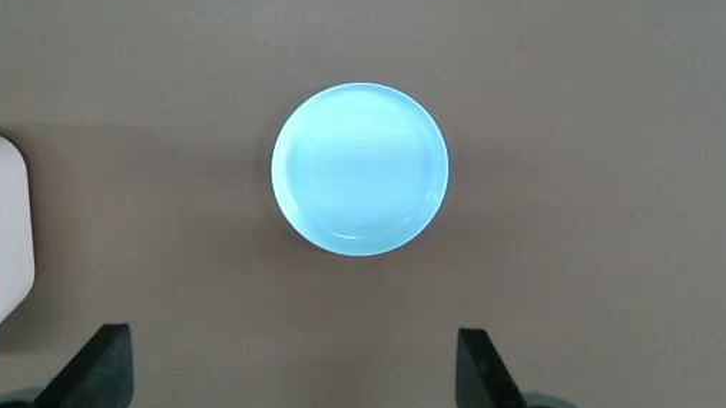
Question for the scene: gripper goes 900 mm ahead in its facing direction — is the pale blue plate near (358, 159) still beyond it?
no
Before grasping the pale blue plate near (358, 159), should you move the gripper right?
yes
